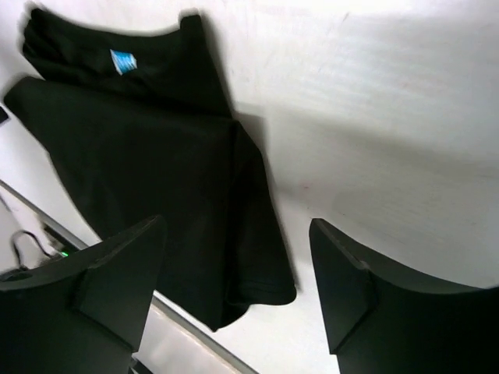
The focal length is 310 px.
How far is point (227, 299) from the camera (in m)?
0.250
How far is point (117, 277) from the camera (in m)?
0.097
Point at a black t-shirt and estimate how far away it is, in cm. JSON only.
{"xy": [143, 139], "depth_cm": 20.5}
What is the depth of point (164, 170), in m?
0.210
